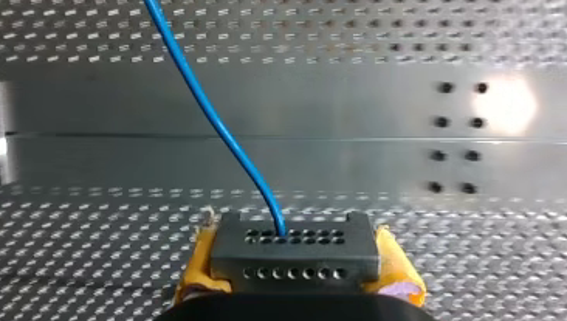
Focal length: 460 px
[request] how about the spot at x=124, y=176, is it farther than 0.3 m from the camera
Reply YES or NO.
[reply] YES
[request] From this vantage point, how far off is the spot at x=214, y=104?
[reply] Estimated at 0.434 m.
[request] What's the distance to the spot at x=419, y=28 from the camera position?
[reply] Estimated at 0.409 m.
[request] More than 1 m between the camera and the spot at x=22, y=217? Reply YES or NO.
[reply] NO
[request] What distance is the spot at x=61, y=96 from the camera at?
[reply] 0.445 m, roughly.
[request] From where this photo was taken, how far away is the spot at x=123, y=179?
[reply] It's roughly 0.454 m from the lens.
[request] I'm wondering how far the spot at x=419, y=28 is from the spot at x=124, y=176.
[reply] Somewhere around 0.303 m.
[request] i need the depth for the spot at x=73, y=239
[reply] 0.469 m or so.
